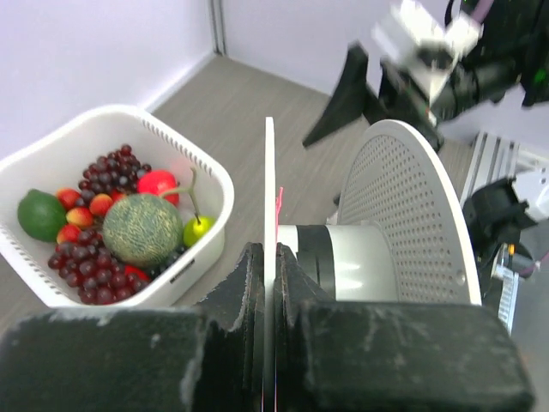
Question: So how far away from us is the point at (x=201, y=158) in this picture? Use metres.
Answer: around 0.525 metres

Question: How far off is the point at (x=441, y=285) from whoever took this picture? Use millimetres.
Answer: around 117 millimetres

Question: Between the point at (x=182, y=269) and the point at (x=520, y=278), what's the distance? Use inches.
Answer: around 22.7 inches

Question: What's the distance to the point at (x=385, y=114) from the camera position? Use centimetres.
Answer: around 33.0 centimetres

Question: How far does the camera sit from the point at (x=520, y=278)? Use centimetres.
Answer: around 59.0 centimetres

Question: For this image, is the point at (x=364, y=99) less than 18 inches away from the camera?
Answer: yes

